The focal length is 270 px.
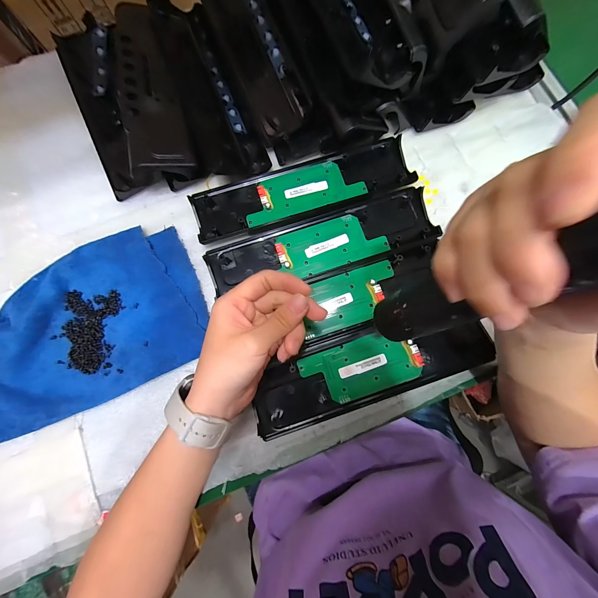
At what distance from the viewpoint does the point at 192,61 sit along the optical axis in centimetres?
33.2

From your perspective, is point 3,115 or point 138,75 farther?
point 3,115

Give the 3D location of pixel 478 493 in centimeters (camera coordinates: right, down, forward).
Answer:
(15.8, 17.2, 24.1)

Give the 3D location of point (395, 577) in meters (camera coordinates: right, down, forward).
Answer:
(0.071, 0.203, 0.200)

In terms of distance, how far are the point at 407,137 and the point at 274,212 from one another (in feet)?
0.619

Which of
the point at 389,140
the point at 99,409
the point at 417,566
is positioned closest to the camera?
the point at 417,566

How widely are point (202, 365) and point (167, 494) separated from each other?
10.3cm

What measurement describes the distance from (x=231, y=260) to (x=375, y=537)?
291 mm

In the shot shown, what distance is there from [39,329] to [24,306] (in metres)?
0.027

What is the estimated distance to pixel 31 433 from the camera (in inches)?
10.77

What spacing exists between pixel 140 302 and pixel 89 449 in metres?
0.153

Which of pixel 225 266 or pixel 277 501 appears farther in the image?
pixel 277 501

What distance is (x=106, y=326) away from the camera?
0.960 ft

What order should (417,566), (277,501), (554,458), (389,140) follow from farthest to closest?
(277,501)
(389,140)
(554,458)
(417,566)

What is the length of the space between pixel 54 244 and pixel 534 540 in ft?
1.690

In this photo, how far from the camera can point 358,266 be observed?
293 millimetres

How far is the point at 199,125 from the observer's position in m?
0.311

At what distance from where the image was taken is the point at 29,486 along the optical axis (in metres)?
0.266

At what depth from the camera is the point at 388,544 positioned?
22.4 centimetres

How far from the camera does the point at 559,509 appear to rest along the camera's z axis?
0.218 m

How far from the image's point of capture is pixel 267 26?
12.32 inches

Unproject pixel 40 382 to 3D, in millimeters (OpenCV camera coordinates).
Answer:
(-266, 85, 282)

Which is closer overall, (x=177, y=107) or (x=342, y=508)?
(x=342, y=508)
